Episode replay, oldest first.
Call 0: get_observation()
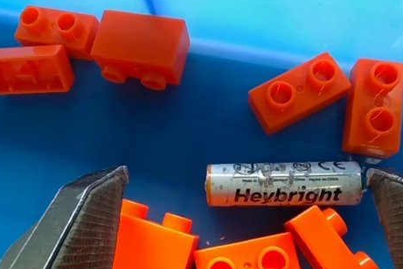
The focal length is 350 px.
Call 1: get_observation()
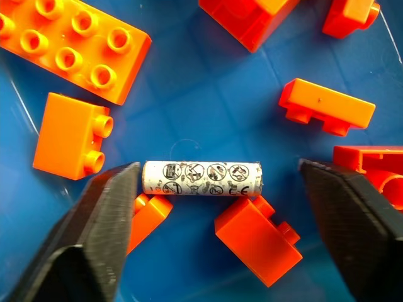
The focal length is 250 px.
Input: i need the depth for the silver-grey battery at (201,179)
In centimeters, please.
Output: 9.7
